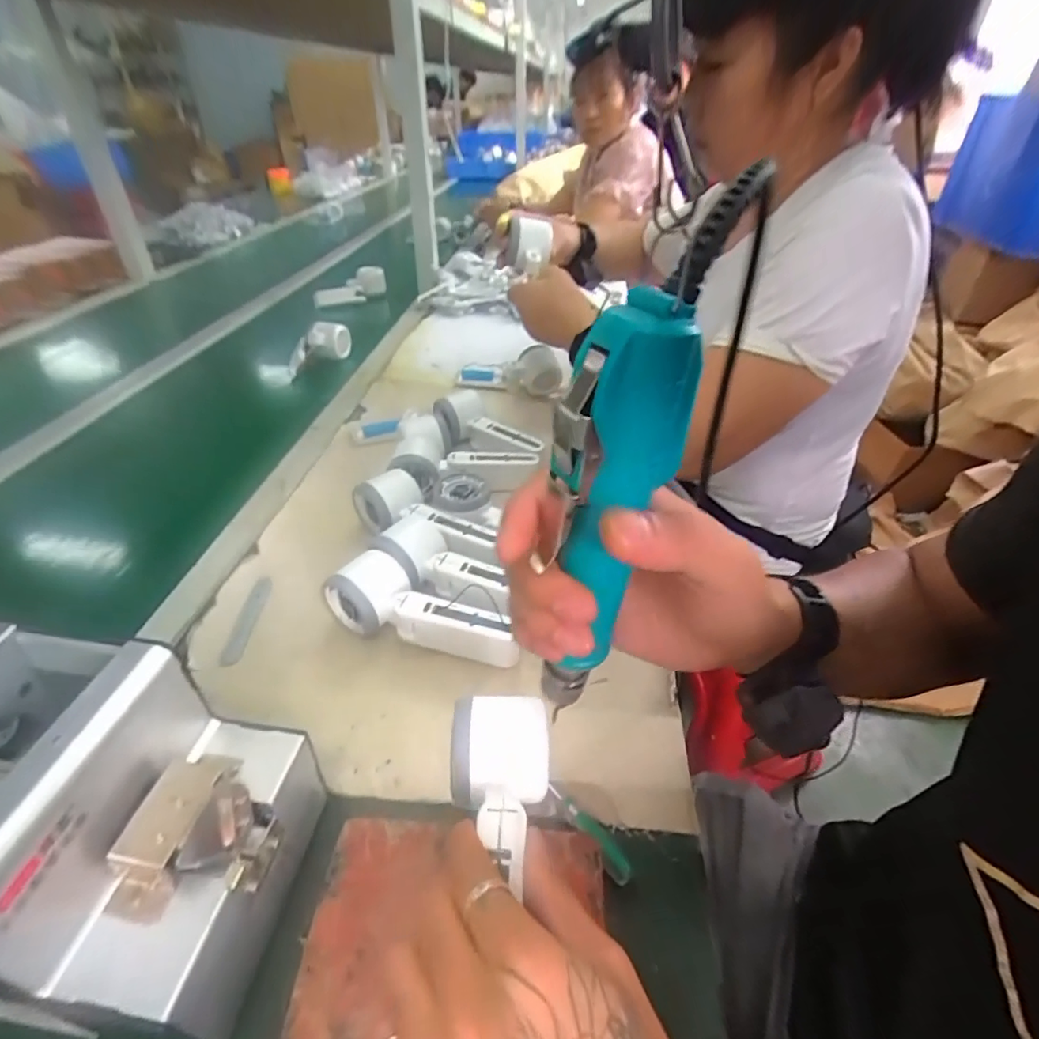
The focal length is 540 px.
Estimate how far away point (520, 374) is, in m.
0.814
